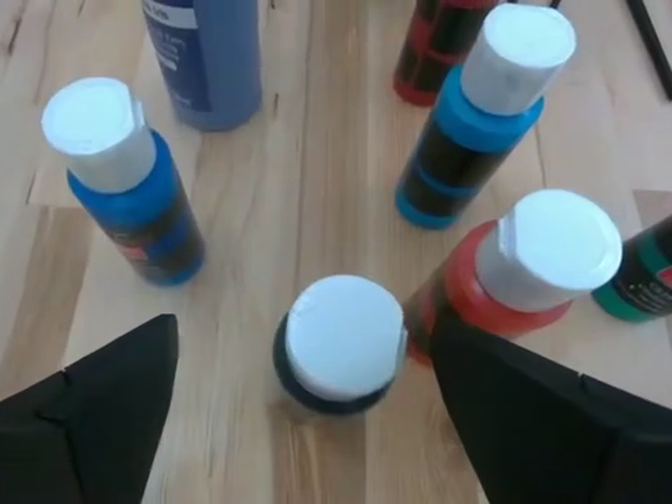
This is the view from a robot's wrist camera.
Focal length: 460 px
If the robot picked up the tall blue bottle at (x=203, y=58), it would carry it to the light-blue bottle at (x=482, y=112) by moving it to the right in the frame.
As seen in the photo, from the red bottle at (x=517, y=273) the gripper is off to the left.
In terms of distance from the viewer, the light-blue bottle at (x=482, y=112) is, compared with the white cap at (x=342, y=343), farther.
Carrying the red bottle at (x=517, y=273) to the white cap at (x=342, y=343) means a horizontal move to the left in the frame.
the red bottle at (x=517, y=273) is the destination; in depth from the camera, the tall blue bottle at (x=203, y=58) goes closer
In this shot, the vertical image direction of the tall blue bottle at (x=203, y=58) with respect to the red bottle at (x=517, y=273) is up.
